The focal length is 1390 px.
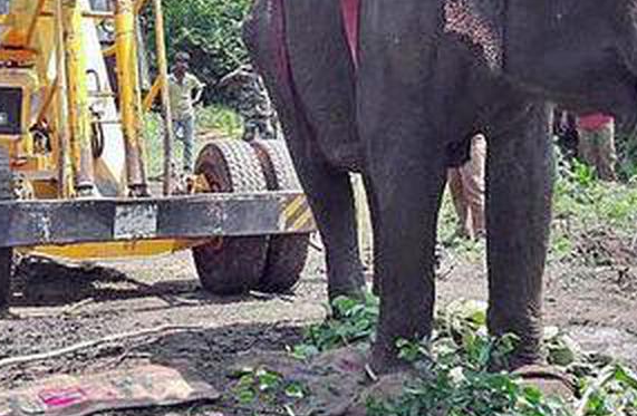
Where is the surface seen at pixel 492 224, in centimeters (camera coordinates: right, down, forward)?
(82, 8, 655)

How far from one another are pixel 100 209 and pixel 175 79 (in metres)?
8.81

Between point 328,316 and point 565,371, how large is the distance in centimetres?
180

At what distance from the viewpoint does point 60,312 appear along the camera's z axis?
9.49m

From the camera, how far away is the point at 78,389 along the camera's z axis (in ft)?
22.2

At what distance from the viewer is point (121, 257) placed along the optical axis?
32.8 feet

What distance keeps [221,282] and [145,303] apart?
0.60 metres

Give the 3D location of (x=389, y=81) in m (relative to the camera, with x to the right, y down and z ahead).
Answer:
(0.31, -0.55, 6.06)

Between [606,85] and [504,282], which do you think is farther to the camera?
[504,282]

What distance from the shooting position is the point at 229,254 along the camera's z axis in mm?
9926

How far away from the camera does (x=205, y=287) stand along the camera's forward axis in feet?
33.6

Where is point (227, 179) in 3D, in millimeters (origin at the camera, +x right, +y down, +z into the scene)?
(-658, -209, 10013)

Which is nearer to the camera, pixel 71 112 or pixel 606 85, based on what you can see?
pixel 606 85

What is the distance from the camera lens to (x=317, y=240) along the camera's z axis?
45.2ft

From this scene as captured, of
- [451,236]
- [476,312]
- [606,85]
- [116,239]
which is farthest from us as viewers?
[451,236]

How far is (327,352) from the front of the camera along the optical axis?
23.5 feet

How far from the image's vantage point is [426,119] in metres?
6.02

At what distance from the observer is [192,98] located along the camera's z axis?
696 inches

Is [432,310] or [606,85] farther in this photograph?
[432,310]

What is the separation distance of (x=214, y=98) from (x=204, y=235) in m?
17.6

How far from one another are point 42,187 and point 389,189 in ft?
14.6

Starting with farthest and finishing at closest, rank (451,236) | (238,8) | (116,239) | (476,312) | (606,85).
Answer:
(238,8), (451,236), (116,239), (476,312), (606,85)

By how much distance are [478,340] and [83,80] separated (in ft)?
12.5
